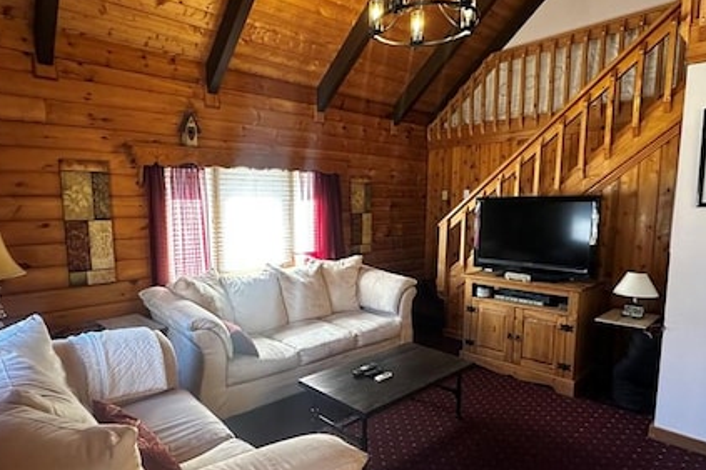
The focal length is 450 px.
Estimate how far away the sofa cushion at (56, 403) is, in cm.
140.4
